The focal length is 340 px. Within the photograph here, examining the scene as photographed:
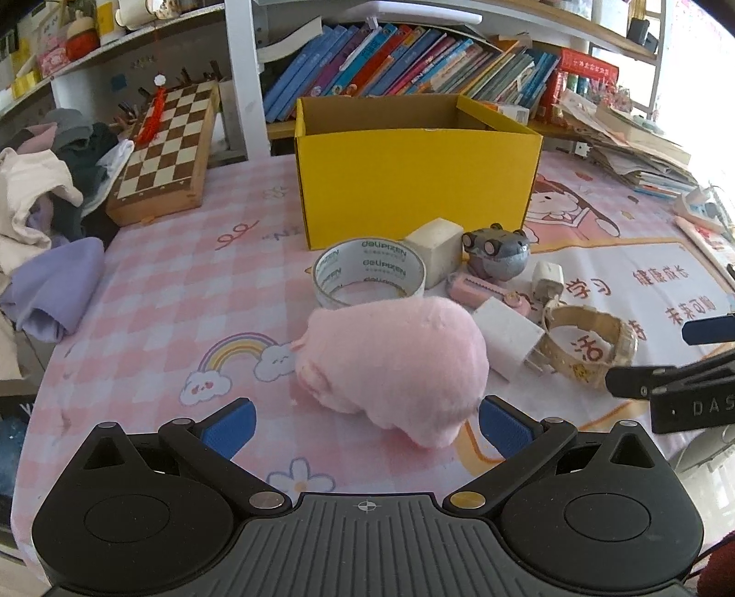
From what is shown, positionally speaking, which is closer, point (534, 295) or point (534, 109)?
point (534, 295)

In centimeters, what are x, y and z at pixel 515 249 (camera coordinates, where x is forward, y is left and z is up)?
(25.7, -11.9, 5.5)

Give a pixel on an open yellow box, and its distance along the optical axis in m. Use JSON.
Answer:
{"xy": [414, 184], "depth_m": 0.295}

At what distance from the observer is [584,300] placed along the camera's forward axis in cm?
28.0

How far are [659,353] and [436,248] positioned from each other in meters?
0.239

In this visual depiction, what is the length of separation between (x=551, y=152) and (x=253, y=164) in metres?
0.593

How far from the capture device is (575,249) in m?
0.338

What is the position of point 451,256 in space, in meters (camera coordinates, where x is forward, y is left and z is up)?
(0.291, -0.072, 0.052)

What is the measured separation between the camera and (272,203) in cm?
40.9

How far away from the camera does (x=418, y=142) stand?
265mm

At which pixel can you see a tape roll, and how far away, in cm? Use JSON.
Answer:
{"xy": [370, 276], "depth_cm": 29.7}

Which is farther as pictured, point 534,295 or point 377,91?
point 377,91

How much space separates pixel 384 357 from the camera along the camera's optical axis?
0.547ft

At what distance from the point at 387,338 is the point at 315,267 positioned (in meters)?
0.101

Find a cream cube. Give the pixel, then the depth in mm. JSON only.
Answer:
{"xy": [437, 250], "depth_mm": 270}

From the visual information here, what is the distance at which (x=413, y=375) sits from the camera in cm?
16.1

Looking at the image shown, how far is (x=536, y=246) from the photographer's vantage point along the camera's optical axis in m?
0.341

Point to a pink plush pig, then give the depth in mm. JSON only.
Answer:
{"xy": [395, 363], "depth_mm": 164}

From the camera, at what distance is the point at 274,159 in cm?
52.2

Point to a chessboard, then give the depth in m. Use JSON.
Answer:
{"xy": [166, 147], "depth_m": 0.397}

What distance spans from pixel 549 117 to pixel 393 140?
624mm

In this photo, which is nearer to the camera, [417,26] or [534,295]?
[534,295]
